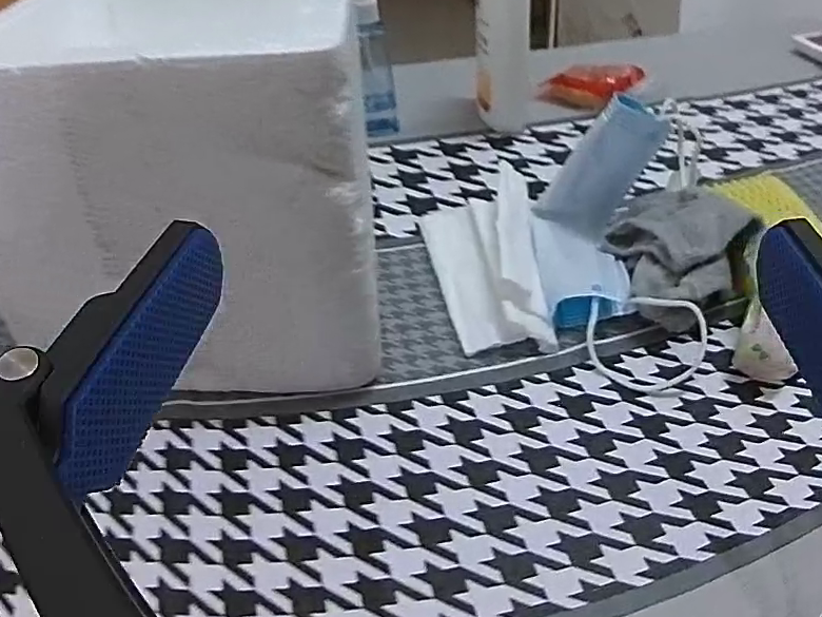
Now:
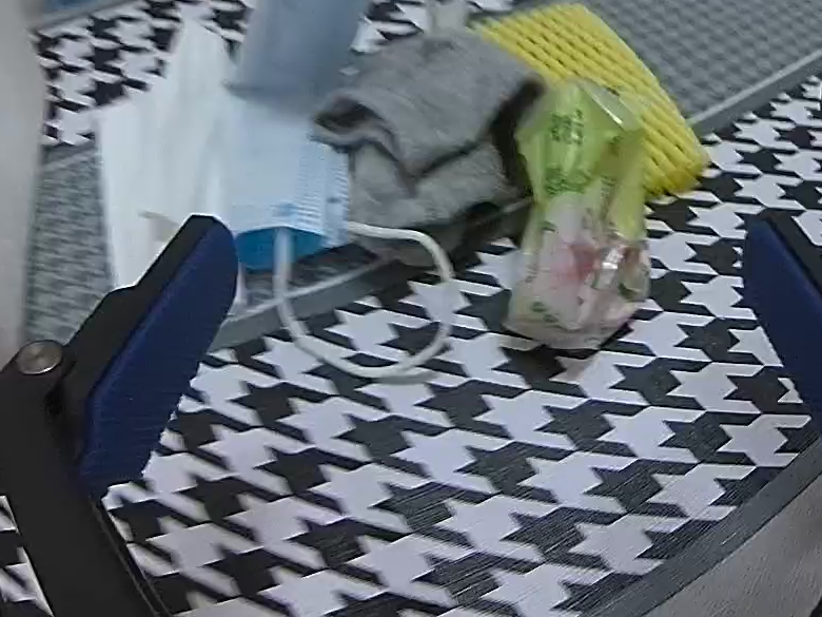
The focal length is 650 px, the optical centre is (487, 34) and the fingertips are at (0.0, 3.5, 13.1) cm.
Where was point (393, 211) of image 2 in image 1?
[666, 293]
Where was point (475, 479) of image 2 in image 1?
[709, 450]
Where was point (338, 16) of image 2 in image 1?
[628, 170]
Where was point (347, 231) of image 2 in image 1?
[634, 303]
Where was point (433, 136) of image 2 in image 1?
[693, 250]
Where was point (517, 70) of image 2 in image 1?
[746, 213]
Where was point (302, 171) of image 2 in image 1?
[600, 268]
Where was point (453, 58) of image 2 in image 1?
[700, 204]
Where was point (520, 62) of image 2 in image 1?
[746, 209]
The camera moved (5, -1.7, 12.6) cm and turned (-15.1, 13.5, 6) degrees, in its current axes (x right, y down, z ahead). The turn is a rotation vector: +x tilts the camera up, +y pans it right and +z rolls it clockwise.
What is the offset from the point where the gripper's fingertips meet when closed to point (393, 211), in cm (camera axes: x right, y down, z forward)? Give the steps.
Match in image 1: (666, 293)
Lens distortion: too large to triangulate
Depth by eye ≈ 19.1 cm
Right of the camera ≈ -2.9 cm
Down from the camera ≈ 5.4 cm
From the fingertips = (right, down, depth) − fingertips = (-2.9, 5.4, 19.1) − (0.0, 3.5, 13.1) = (-2.9, 1.9, 6.0) cm
Between the fingers? no
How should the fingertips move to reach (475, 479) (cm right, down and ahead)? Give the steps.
Match in image 1: (709, 450)
Lens distortion: too large to triangulate
Depth by eye ≈ 13.9 cm
Right of the camera ≈ -0.3 cm
Down from the camera ≈ 11.5 cm
From the fingertips = (right, down, depth) − fingertips = (-0.3, 11.5, 13.9) − (0.0, 3.5, 13.1) = (-0.3, 8.0, 0.8) cm
Between the fingers? no
